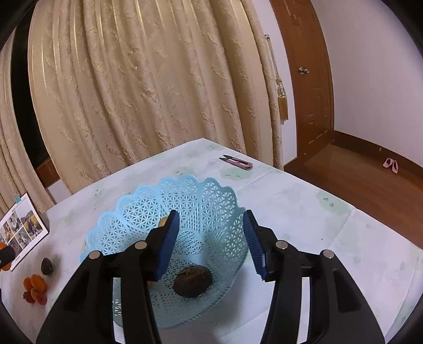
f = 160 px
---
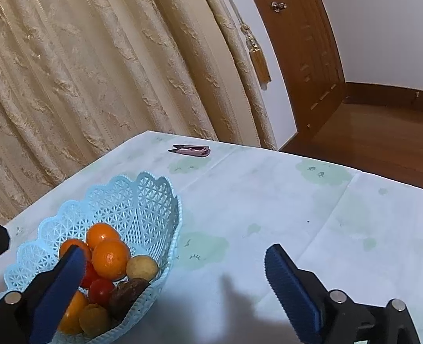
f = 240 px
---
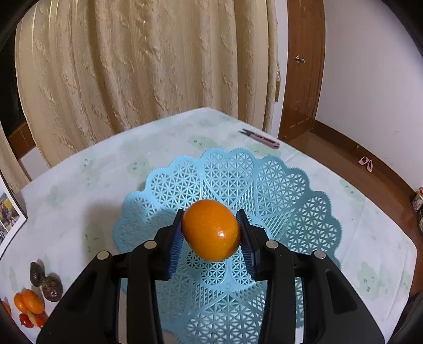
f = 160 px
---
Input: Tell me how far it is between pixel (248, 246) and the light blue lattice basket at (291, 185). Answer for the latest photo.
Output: 0.128 m.
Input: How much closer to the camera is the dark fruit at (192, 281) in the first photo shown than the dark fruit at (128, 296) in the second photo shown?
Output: 0.021 m.
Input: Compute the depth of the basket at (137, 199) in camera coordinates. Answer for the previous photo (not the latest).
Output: 0.251 m.
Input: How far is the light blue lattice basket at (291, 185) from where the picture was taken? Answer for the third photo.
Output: 0.178 m.
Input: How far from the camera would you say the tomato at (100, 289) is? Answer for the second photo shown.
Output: 0.162 m.
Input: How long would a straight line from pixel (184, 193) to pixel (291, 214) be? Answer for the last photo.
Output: 0.132 m.
